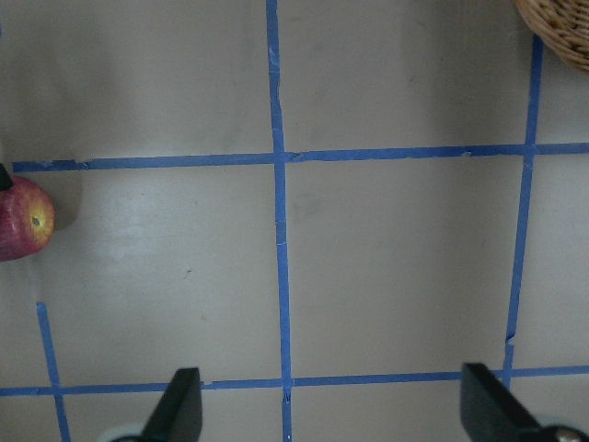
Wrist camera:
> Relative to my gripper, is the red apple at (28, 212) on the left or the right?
left
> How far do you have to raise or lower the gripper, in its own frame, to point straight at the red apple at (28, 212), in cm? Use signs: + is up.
4.7
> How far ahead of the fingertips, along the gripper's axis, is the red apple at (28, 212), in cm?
20.4
